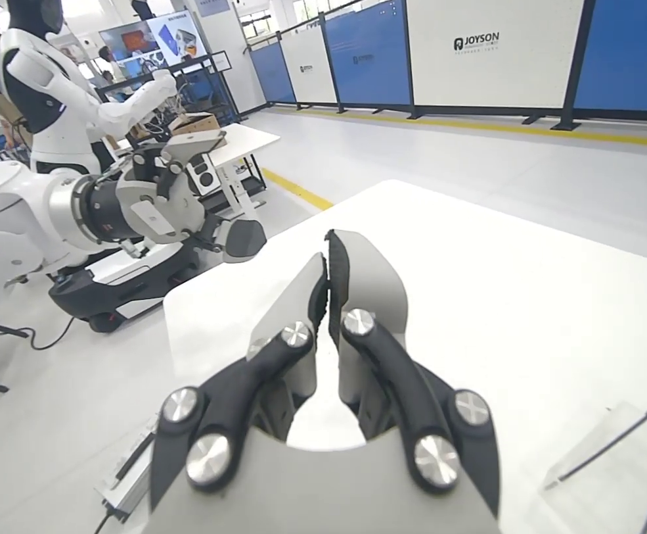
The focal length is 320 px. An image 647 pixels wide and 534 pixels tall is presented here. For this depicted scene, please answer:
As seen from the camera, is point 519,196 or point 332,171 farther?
point 332,171

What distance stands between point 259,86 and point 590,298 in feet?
19.85

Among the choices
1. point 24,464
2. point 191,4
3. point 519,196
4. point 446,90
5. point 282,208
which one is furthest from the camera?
point 191,4

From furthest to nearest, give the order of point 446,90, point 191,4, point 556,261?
point 191,4
point 446,90
point 556,261

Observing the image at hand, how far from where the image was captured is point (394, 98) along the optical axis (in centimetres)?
305.4

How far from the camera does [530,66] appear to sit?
1933mm

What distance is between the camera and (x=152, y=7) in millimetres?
4297

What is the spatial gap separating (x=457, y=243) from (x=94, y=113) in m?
1.61

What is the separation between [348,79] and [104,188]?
3.92 metres

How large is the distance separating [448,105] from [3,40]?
2.86 meters

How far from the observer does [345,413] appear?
32.4 centimetres

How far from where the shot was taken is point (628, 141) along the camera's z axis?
157.6 cm

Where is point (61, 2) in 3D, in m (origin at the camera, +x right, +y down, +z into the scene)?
(-1.096, -1.113, 1.218)

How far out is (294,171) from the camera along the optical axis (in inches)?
106.46

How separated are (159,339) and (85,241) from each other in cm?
144.7

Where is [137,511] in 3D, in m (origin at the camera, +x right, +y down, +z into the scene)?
(-0.566, 0.749, 0.938)

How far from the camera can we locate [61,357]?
1671mm

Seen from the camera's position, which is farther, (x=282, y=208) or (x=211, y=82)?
(x=211, y=82)

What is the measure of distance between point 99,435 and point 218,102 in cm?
496.4

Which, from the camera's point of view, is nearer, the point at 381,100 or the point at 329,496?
the point at 329,496

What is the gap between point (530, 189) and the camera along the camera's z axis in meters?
1.55

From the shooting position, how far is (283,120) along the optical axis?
434.3 cm

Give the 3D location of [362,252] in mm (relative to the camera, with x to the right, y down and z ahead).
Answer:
(16, -6, 112)
